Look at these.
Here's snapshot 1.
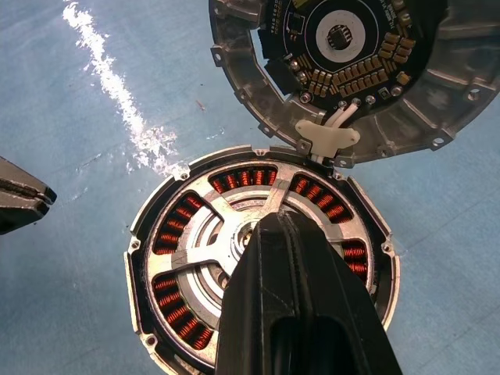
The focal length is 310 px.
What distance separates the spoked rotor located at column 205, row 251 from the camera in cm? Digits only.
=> 11.1
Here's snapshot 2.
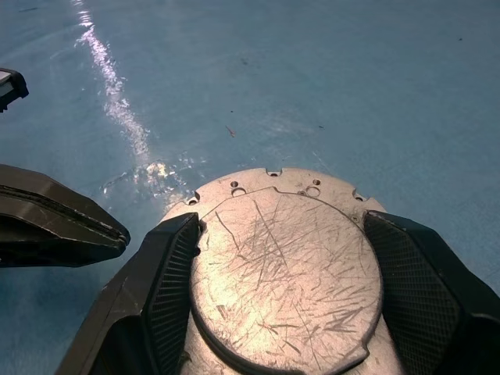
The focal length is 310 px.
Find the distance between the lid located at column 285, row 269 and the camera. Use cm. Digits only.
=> 8.9
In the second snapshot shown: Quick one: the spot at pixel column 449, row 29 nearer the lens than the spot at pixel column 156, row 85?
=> No
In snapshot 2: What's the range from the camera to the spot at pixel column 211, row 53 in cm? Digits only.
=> 28.2
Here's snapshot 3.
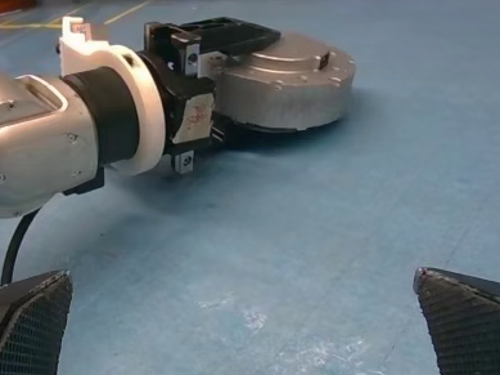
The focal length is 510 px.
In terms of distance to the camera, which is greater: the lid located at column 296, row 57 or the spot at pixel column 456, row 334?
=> lid located at column 296, row 57
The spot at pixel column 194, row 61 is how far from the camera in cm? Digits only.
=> 27.1
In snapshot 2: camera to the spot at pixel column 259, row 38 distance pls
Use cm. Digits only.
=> 29.7
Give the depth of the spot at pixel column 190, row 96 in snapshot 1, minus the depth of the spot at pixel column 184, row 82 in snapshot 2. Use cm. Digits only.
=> -3.5
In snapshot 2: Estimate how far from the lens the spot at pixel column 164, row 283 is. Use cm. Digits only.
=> 7.2
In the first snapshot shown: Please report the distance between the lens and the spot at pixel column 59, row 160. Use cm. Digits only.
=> 19.1
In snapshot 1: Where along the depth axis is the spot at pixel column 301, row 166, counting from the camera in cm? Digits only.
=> 13.0
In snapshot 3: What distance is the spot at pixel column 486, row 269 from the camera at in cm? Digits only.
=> 21.3
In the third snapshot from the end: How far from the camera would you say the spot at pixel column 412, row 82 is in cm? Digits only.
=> 9.5
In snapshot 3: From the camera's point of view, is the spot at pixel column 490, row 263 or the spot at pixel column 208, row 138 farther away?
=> spot at pixel column 208, row 138
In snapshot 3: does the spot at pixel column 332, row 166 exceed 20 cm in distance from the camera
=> Yes
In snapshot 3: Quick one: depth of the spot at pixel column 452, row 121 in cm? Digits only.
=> 31.6
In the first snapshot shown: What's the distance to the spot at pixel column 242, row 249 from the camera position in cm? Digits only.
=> 11.0
